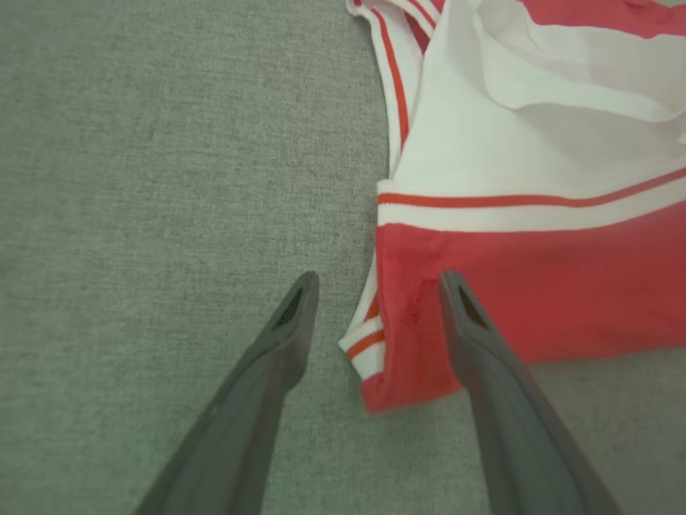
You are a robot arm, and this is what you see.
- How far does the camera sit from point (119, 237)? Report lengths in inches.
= 4.3
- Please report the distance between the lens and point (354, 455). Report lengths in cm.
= 9.9
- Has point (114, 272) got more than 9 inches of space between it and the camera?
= no
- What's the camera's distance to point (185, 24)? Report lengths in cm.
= 14.2
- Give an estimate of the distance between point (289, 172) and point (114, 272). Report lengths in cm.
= 6.3
